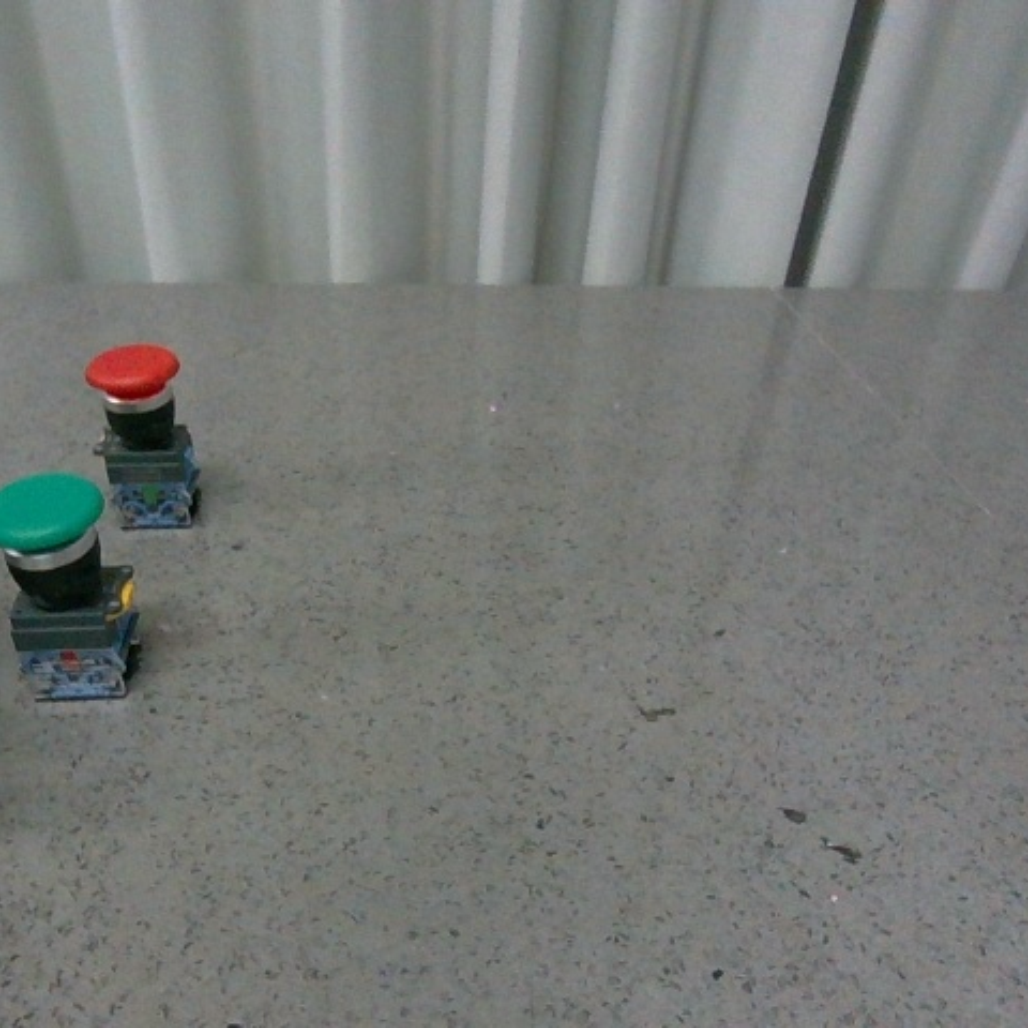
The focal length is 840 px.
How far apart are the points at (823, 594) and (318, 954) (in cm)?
25.1
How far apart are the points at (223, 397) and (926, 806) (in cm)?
39.2
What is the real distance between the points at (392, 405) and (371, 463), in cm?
6.4
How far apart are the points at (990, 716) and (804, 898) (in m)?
0.12
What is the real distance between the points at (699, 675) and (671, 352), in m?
0.31
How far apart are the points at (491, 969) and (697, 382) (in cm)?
39.4
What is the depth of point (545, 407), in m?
0.49
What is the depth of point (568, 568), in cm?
36.4
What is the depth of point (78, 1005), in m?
0.21
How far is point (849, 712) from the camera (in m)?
0.30
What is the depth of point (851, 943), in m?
0.23
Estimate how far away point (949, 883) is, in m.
0.24
